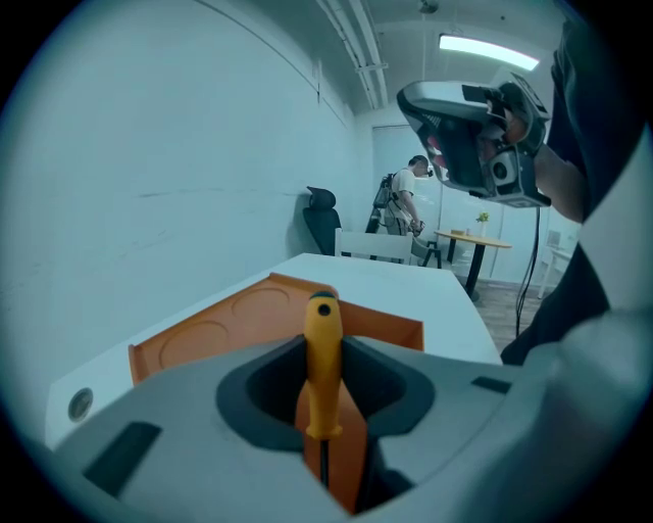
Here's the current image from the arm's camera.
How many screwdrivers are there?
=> There is one screwdriver.
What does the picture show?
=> A gripper holds a yellow-handled screwdriver near an orange tray on a white table, with people and furniture in the room beyond.
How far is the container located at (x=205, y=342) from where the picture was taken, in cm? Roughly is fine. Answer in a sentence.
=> Its depth is about 13 cm.
